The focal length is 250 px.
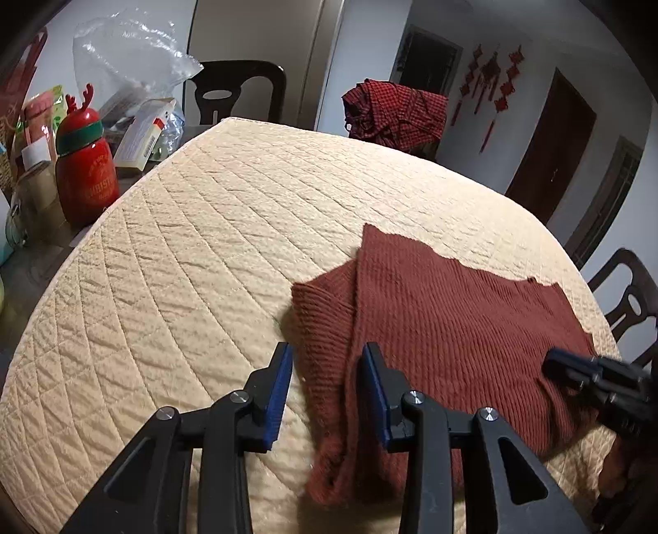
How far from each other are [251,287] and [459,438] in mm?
154

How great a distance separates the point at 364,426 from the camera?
0.11 meters

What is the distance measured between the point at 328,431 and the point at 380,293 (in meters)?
0.10

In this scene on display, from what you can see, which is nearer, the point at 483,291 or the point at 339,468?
the point at 339,468

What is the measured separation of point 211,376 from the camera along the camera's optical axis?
123 millimetres

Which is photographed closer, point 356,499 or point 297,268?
point 356,499

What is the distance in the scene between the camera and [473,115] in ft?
7.06

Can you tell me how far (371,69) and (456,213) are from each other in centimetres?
176.3

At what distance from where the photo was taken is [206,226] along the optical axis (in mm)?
209

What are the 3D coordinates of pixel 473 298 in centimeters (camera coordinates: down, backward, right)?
(1.5, -20.1, 13.4)

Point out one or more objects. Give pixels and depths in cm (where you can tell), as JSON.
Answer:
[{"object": "dark chair", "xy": [235, 95], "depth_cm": 58.2}, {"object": "beige quilted table cover", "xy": [198, 255], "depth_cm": 18.3}, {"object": "red checked cloth", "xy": [395, 113], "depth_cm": 92.7}, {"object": "red antlered bottle", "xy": [84, 173]}, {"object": "rust-red knit sweater", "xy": [444, 321], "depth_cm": 16.7}]

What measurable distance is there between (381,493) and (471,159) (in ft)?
10.33

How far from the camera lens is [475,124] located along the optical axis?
2163 mm

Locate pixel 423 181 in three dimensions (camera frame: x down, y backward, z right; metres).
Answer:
(-0.196, -0.441, 0.192)

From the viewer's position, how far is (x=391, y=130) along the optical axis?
0.98 metres

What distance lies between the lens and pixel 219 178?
0.28 meters

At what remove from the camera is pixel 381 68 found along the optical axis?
135.3 centimetres

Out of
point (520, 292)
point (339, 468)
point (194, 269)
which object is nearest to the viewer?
point (339, 468)
